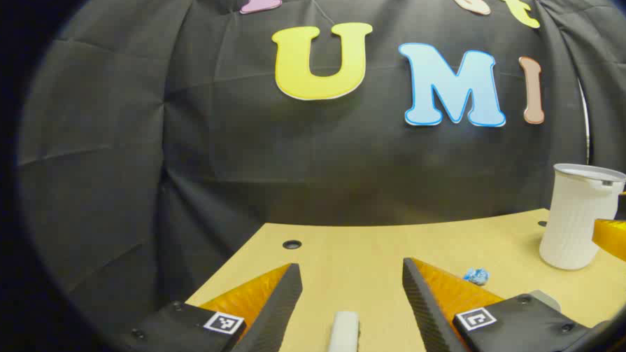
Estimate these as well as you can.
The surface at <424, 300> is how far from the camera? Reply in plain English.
Estimated at 8.1 cm.

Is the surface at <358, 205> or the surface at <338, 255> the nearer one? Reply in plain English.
It's the surface at <338, 255>.

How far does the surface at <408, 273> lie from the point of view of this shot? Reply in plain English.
It's about 11.4 cm away.

